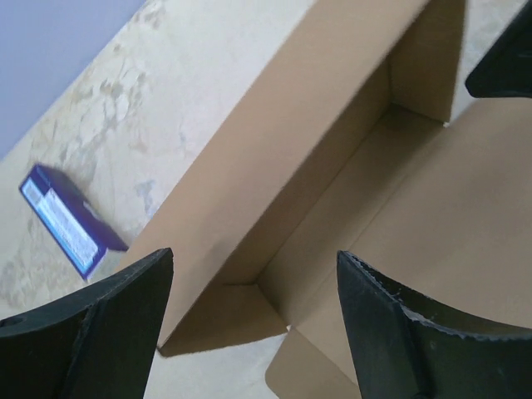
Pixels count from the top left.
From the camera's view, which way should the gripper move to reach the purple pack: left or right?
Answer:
Left.
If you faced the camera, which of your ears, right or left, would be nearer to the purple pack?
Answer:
Right.
